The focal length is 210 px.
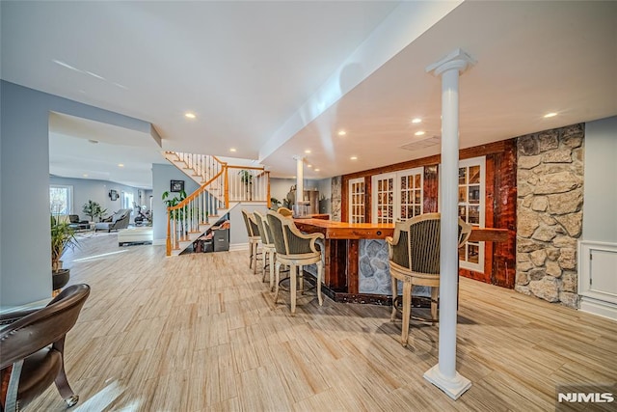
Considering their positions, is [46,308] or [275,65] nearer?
[46,308]

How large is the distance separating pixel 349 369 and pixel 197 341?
1351 millimetres

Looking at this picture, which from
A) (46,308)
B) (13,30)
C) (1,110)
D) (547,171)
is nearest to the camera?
(46,308)

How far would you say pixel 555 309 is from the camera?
2568 millimetres

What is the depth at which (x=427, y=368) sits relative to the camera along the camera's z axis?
63.5 inches

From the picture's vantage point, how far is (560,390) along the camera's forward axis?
1420 mm

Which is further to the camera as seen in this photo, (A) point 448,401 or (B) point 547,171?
(B) point 547,171

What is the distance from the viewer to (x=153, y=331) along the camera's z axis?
2070 mm

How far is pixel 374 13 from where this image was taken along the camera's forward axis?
1417 mm

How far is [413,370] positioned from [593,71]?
2.58 metres

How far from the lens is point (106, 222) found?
9984 mm

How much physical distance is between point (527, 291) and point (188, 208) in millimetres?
6721

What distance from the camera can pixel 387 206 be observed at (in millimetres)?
5500

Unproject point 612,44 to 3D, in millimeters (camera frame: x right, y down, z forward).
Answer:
(1890, -1001, 1325)

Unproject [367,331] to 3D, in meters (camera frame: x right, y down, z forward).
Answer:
(0.57, 1.21, 2.06)

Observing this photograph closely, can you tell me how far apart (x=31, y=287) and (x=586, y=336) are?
5.80 metres

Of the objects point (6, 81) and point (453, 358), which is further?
point (6, 81)

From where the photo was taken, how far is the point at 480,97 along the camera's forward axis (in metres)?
1.95

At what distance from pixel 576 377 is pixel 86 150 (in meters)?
8.67

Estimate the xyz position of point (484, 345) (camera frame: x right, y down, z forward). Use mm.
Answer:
(1545, 1227, 1872)

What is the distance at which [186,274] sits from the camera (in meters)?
3.81

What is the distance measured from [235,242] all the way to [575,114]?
251 inches

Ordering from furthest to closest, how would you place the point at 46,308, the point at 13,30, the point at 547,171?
the point at 547,171
the point at 13,30
the point at 46,308
